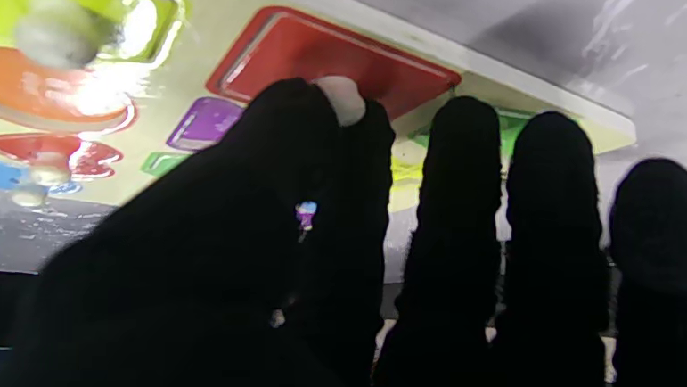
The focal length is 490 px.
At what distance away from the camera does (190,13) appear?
9.6cm

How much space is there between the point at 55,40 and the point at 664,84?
0.14 meters

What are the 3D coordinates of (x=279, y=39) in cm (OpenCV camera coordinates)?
(-1.3, -3.3, 10.3)

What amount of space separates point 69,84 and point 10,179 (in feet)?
0.40

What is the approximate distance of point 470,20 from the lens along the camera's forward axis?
9.7cm

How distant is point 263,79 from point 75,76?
0.161ft

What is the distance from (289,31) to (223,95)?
0.129ft

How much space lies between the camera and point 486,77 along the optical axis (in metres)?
0.11

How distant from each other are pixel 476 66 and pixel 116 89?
0.09 m

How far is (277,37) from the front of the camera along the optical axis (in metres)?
0.10

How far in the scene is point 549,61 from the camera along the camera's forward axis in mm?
110

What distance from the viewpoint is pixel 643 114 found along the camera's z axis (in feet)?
0.44

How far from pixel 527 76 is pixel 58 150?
0.17 meters

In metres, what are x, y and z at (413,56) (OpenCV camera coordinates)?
(0.016, -0.030, 0.104)

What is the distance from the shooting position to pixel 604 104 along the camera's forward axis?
12.9 cm

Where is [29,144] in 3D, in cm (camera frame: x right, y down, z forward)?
(-11.0, -1.8, 18.4)

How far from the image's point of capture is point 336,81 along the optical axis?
114 millimetres

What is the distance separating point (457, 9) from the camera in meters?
0.09
